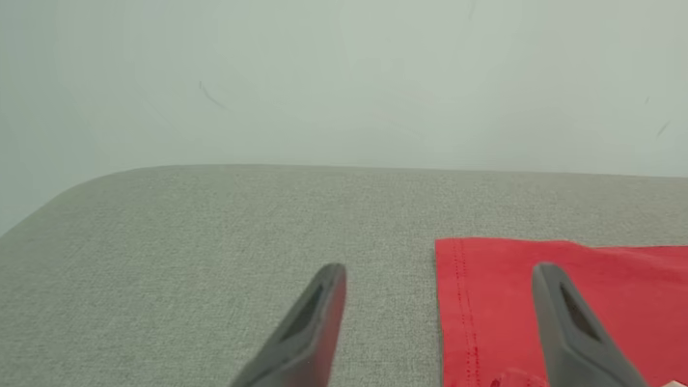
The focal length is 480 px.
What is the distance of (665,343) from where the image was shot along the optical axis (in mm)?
205

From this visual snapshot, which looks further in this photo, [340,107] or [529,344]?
[340,107]

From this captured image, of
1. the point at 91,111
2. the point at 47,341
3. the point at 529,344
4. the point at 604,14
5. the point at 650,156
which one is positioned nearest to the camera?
the point at 529,344

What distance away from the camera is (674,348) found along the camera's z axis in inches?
7.92

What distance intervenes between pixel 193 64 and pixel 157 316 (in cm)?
38.2

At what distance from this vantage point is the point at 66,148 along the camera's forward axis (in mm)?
652

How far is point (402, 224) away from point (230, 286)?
119 millimetres

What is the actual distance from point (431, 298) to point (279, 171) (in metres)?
0.22

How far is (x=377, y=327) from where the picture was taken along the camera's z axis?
23.9cm

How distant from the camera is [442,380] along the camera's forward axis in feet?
0.67

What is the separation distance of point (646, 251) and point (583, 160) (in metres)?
0.32

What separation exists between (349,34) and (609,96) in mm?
312

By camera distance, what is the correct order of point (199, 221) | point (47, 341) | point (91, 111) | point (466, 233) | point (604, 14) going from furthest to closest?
point (91, 111) > point (604, 14) > point (199, 221) > point (466, 233) > point (47, 341)

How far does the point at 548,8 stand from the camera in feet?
1.61

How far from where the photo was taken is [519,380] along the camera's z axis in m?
0.17

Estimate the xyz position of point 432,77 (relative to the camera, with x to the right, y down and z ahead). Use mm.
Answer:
(102, -134, 543)

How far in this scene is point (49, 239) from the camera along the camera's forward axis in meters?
0.36

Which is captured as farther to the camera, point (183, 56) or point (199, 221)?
point (183, 56)

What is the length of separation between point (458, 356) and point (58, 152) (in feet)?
2.02

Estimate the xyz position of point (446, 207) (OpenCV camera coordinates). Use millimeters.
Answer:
(76, 11, 344)

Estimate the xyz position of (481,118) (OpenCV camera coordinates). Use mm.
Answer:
(165, -92, 557)

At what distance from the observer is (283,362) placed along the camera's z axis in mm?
79
